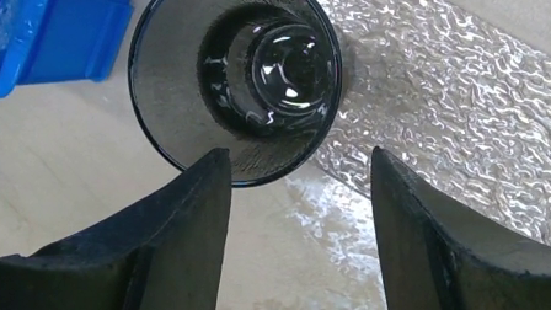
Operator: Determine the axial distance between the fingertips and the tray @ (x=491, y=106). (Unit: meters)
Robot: About 0.083 meters.
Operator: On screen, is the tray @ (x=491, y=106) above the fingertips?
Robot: Yes.
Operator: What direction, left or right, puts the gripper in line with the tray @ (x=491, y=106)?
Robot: Right.
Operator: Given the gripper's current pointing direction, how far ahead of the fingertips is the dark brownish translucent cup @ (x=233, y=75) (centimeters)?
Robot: About 8.2 centimeters.
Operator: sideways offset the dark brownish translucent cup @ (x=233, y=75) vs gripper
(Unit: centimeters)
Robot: Left by 3.4 centimeters.
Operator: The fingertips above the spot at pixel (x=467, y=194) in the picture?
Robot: Yes.
